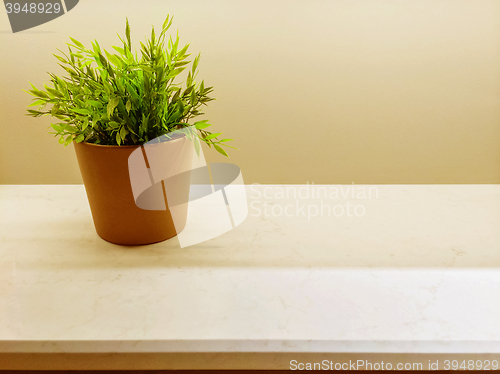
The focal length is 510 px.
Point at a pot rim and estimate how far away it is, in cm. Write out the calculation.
Pixel: (130, 146)
Edge pixels: (75, 143), (185, 136)
Size in pixels = √((185 − 75)² + (143 − 136)²) = 110 px
True size ≈ 12.3 cm
Distance from the camera = focal length × true size ÷ size in pixels = 510 × 12.3 ÷ 110 = 57.0 cm
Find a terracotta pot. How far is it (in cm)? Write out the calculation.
Pixel: (121, 196)
Edge pixels: (84, 142), (161, 240)
Size in pixels = √((161 − 84)² + (240 − 142)²) = 125 px
True size ≈ 14.1 cm
Distance from the camera = focal length × true size ÷ size in pixels = 510 × 14.1 ÷ 125 = 57.5 cm
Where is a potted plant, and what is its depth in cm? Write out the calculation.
Pixel: (125, 122)
Edge pixels: (123, 242), (127, 20)
Size in pixels = √((127 − 123)² + (242 − 20)²) = 222 px
True size ≈ 24.3 cm
Distance from the camera = focal length × true size ÷ size in pixels = 510 × 24.3 ÷ 222 = 55.8 cm
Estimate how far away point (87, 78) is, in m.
0.559
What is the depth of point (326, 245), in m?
0.619
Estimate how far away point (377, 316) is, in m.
0.495
